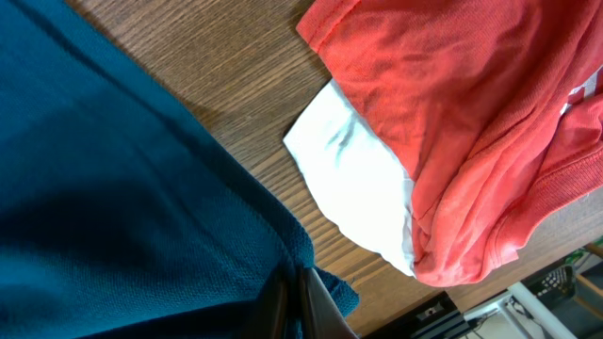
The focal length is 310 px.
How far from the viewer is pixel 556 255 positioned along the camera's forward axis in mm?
302

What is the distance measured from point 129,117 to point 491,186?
0.664ft

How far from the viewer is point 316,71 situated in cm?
15.4

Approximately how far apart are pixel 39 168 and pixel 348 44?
0.524ft

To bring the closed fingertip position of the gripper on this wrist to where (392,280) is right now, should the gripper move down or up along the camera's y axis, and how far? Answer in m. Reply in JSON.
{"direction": "down", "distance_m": 0.062}

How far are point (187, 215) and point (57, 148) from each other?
2.72 inches

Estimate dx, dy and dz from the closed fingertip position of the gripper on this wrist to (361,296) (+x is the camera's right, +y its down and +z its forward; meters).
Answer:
(0.055, 0.076, 0.171)

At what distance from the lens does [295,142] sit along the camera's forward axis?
0.557 feet

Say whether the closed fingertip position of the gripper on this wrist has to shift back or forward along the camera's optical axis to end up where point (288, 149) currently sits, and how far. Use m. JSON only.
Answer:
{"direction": "forward", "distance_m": 0.079}

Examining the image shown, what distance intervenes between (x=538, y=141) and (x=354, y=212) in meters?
0.114

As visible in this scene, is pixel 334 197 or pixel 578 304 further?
pixel 578 304

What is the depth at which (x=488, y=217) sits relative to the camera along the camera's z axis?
21.7 cm

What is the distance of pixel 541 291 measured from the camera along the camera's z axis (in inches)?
66.20

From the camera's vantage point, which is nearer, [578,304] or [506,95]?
[506,95]

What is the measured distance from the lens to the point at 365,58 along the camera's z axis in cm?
14.1

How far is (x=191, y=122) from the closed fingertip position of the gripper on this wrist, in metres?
0.094

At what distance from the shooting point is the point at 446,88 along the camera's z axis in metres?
0.151

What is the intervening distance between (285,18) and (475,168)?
12.2 cm

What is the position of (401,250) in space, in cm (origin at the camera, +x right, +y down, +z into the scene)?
(8.0, 6.3, 23.7)

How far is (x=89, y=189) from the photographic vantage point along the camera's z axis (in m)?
0.156

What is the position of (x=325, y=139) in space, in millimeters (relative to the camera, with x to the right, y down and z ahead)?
(15, -16, 172)

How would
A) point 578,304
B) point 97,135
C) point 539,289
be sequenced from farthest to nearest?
1. point 578,304
2. point 539,289
3. point 97,135

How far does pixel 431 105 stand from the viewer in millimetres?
162

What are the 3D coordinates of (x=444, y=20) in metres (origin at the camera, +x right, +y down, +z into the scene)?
(0.058, -0.059, 0.120)

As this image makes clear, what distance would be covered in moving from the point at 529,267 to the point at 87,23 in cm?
39.8

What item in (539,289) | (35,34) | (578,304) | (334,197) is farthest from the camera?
(578,304)

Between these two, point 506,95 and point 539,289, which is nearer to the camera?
point 506,95
